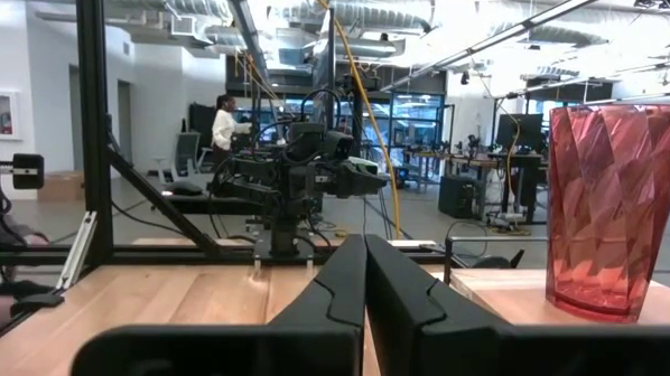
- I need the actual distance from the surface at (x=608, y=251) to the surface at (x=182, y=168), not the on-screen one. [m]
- ~4.50 m
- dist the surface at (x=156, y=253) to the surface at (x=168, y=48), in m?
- ~5.51 m
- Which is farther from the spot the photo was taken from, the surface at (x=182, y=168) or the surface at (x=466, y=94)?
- the surface at (x=466, y=94)
